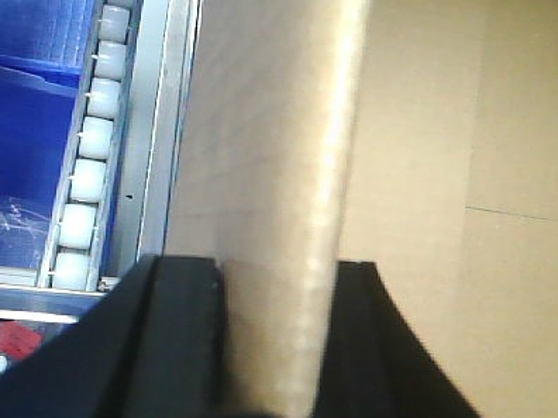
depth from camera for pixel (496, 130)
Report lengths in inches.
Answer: 14.2in
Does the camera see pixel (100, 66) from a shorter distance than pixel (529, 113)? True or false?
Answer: false
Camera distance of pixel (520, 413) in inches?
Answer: 14.1in
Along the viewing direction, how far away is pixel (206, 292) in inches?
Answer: 3.9in
